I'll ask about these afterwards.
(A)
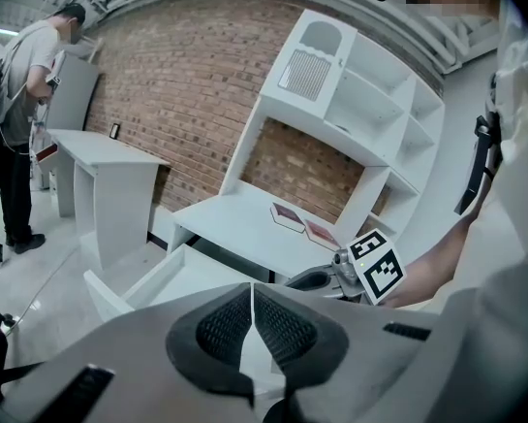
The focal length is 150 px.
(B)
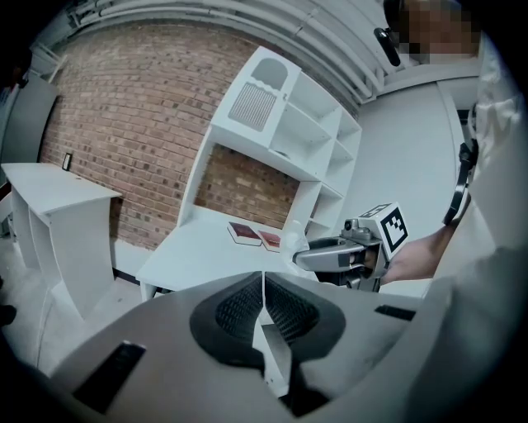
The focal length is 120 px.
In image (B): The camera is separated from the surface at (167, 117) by 60.9 cm.
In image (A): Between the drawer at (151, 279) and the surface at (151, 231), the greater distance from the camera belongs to the surface at (151, 231).
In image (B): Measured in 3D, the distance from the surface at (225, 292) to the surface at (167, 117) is 107.5 cm.
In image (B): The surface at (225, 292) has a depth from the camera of 6.9 cm.
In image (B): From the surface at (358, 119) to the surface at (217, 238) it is 202.4 cm.
